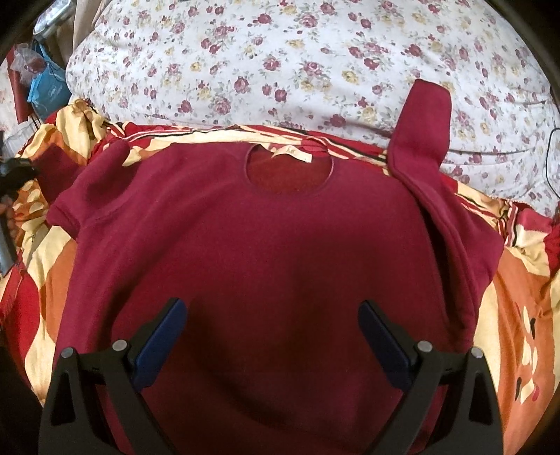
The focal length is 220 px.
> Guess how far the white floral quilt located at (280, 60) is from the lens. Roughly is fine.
10 inches or so.
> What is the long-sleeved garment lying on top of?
It is lying on a patterned cloth with red, orange and cream colours.
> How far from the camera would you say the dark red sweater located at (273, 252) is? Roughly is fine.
It's 6 inches away.
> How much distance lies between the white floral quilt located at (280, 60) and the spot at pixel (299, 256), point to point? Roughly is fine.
About 12 inches, straight-line.
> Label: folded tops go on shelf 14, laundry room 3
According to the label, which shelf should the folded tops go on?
Shelf 14
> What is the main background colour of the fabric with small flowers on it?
White
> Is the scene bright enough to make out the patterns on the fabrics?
Yes, the scene is lit well enough for the fabric patterns to be seen clearly.
